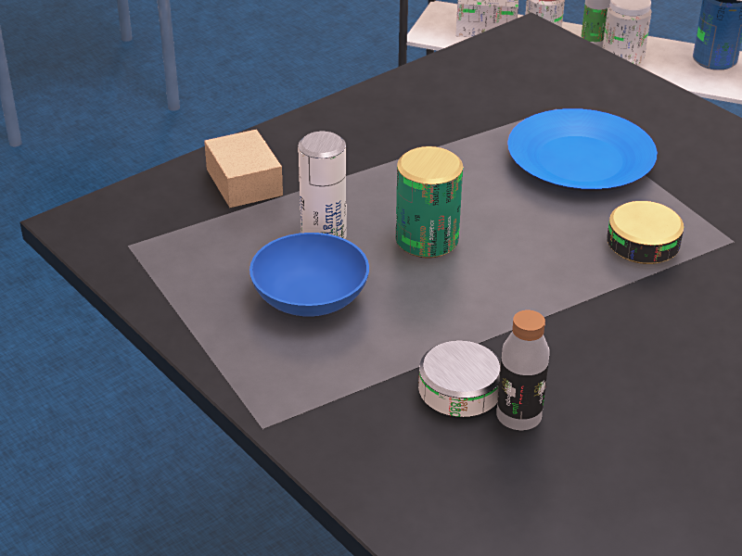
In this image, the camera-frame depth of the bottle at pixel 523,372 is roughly 1.26 m.
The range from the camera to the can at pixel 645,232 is 1.51 m.
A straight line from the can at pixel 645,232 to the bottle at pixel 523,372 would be 0.33 m long.
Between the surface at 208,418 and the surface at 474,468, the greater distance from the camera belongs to the surface at 208,418.
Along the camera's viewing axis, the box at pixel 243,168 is 1.59 m out.
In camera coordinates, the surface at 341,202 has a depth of 1.50 m.
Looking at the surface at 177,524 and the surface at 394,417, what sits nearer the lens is the surface at 394,417.
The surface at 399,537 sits 1.20 m from the camera.
